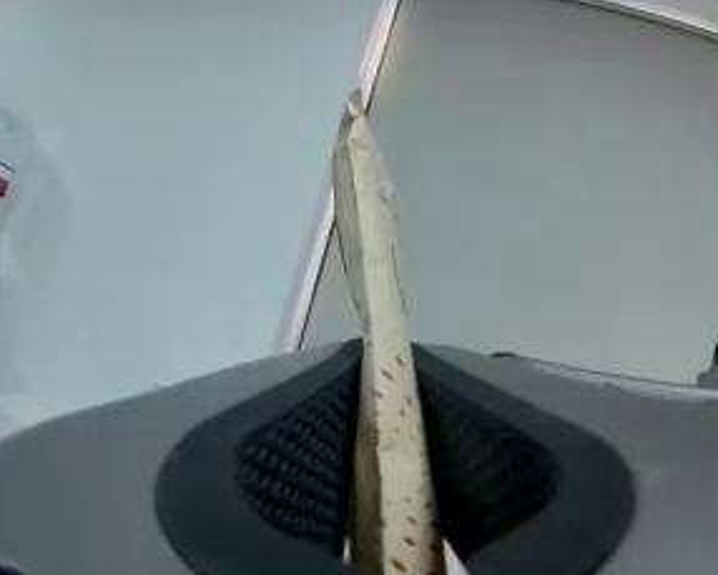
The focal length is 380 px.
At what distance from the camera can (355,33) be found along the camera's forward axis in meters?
1.083

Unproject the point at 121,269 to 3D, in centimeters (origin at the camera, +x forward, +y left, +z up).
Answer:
(103.9, 68.9, 1.6)

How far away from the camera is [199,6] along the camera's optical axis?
1183mm

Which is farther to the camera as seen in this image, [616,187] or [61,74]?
[61,74]

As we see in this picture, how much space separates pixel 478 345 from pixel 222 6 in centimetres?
153.1

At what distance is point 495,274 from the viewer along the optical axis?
3.565 feet

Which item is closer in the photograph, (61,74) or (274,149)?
(274,149)

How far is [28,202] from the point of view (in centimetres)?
112.1

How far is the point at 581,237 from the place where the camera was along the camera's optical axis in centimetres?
107.5

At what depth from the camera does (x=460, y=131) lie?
3.786 ft

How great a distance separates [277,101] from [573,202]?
100.7cm

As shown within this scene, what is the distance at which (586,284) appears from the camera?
41.64 inches

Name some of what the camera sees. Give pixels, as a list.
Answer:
- packet [382, 370]

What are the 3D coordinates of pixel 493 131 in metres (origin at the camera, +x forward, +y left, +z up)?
(1.143, -0.455, 0.502)

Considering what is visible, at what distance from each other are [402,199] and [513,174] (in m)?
0.371

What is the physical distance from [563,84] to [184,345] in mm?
1505

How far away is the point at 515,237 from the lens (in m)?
1.095
